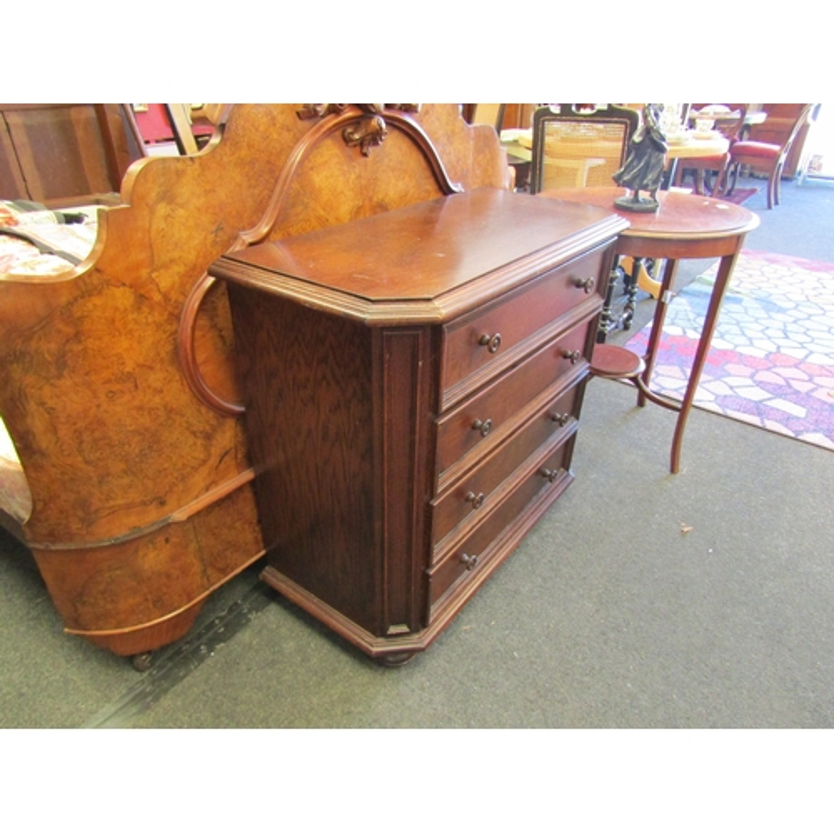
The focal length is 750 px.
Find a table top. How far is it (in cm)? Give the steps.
Position in the image: (669, 214)
Edge pixels: (539, 195), (756, 226)
Size in pixels = √((756 − 539)² + (226 − 195)²) = 219 px
Real size ≈ 58.0 cm
Depth = focal length × real size ÷ size in pixels = 750 × 58.0 ÷ 219 = 198.6 cm
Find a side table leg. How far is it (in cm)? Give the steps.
Position in the image: (701, 352)
Edge pixels: (673, 471), (734, 252)
Size in pixels = √((734 − 673)² + (471 − 252)²) = 227 px
Real size ≈ 61.0 cm
Depth = focal length × real size ÷ size in pixels = 750 × 61.0 ÷ 227 = 201.5 cm
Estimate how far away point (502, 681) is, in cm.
166.2
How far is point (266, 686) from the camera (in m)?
1.637
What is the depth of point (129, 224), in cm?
133.4
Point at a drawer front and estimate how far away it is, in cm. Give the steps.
Position in the image: (497, 524)
Edge pixels: (429, 599), (574, 434)
Size in pixels = √((574 − 429)² + (599 − 434)²) = 220 px
Real size ≈ 52.9 cm
Depth = focal length × real size ÷ size in pixels = 750 × 52.9 ÷ 220 = 180.3 cm
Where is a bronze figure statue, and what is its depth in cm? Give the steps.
Position in the image: (644, 164)
Edge pixels: (634, 211), (656, 105)
Size in pixels = √((656 − 634)² + (211 − 105)²) = 108 px
Real size ≈ 28.6 cm
Depth = focal length × real size ÷ size in pixels = 750 × 28.6 ÷ 108 = 198.6 cm
